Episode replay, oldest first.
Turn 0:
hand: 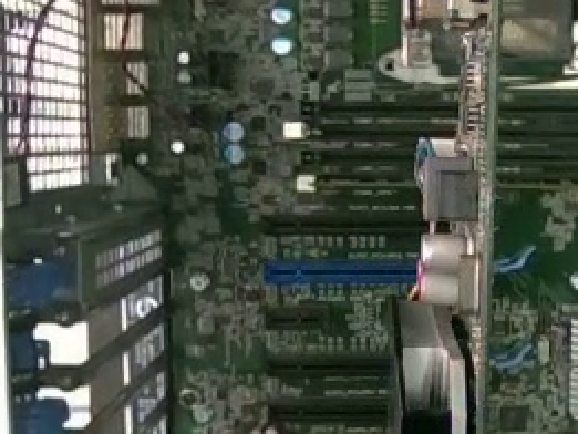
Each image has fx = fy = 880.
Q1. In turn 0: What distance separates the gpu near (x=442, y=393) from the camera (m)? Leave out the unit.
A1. 0.134

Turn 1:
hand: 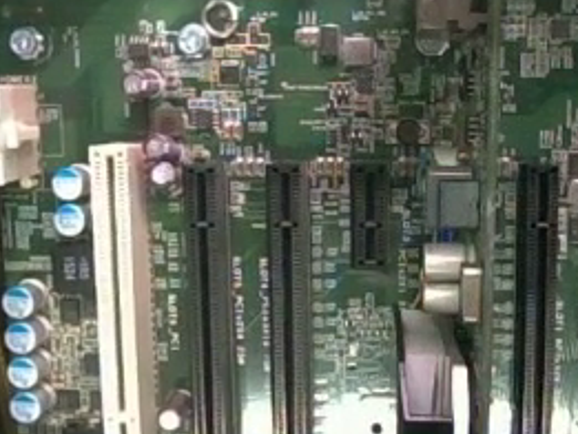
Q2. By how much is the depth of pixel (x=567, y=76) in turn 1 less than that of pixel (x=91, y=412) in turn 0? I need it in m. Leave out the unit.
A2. 0.086

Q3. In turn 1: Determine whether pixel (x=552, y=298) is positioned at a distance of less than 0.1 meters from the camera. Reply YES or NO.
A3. NO

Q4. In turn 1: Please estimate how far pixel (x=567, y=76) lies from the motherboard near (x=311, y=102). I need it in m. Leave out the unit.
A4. 0.063

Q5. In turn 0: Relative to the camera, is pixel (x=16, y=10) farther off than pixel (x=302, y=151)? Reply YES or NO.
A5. NO

